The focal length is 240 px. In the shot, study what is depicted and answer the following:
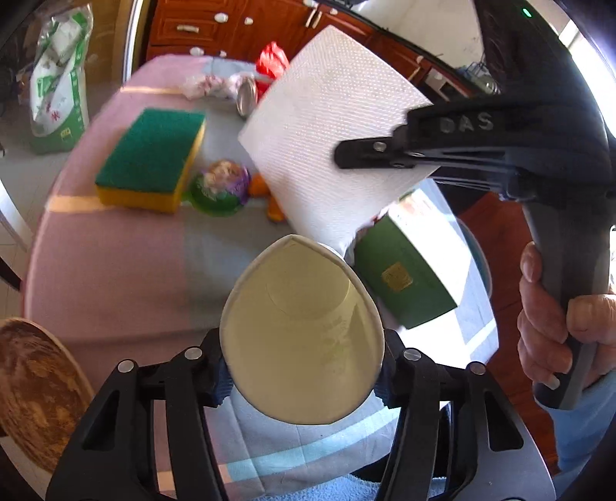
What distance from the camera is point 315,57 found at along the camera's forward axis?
0.129m

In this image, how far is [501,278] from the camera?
1.858ft

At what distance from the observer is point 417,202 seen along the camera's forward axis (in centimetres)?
19.6

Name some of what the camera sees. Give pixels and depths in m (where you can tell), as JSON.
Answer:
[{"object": "wicker plate", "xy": [35, 385]}, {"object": "white paper cup", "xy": [302, 339], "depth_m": 0.079}, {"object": "green-and-white box", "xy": [404, 278], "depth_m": 0.172}]

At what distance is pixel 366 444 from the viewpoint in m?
0.133

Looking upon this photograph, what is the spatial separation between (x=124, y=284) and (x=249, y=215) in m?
0.116

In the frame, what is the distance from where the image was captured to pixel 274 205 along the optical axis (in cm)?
20.0

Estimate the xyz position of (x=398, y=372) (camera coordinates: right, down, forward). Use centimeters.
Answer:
(3.4, 4.3, 6.9)

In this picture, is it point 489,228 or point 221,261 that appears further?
point 489,228

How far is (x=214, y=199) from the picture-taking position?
0.578 ft

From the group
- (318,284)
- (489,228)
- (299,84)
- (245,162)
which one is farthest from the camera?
(489,228)

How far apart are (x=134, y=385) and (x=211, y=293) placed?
0.328 ft

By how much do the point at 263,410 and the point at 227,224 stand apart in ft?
0.480

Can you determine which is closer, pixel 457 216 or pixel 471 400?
pixel 471 400

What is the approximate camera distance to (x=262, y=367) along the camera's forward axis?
0.076 meters

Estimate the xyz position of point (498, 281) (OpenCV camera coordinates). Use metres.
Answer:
(0.654, 0.103, 0.575)

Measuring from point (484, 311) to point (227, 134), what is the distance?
0.447m

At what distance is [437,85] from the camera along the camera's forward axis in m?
0.706
